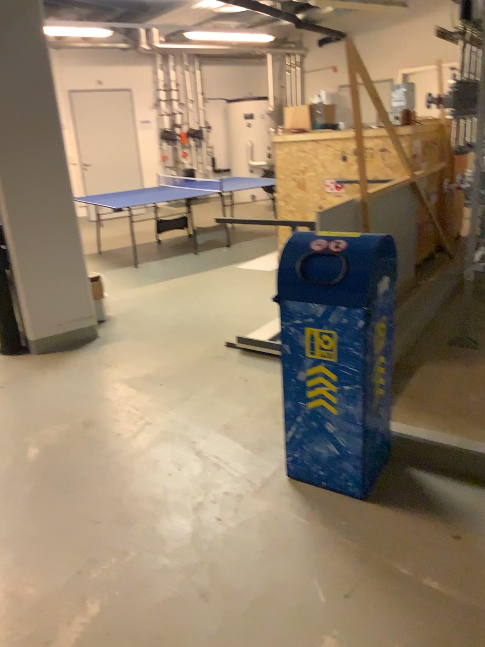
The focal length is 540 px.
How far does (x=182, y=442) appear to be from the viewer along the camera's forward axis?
2760mm

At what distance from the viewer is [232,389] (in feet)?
10.8

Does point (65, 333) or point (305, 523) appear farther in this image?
point (65, 333)

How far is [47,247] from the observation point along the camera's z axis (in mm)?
3859

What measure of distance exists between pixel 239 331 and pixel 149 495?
1964 mm

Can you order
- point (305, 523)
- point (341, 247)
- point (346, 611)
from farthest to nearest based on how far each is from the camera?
point (305, 523) > point (341, 247) > point (346, 611)

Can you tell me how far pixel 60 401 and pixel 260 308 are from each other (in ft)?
6.12

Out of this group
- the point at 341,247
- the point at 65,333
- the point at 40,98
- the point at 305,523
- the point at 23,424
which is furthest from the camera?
the point at 65,333

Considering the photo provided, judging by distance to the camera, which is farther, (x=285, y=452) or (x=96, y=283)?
(x=96, y=283)

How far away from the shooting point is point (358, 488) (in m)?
2.26

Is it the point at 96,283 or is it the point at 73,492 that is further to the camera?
the point at 96,283

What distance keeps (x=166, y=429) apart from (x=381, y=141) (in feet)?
11.4

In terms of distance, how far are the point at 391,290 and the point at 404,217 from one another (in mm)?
2524

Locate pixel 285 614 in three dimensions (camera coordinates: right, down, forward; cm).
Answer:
(14, 97, 176)

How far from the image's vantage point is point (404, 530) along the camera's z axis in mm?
2074

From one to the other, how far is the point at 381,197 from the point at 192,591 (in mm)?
3352

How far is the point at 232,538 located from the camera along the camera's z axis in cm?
208

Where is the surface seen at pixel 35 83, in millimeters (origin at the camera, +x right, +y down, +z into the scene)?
(-1359, -1536, 3551)

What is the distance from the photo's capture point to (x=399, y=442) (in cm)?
245

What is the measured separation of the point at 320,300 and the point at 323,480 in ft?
2.67

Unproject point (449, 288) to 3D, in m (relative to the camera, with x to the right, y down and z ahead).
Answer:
(1.79, -0.24, 4.62)

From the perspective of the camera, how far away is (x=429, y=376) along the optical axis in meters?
3.28

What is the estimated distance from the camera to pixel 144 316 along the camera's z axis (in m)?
4.74
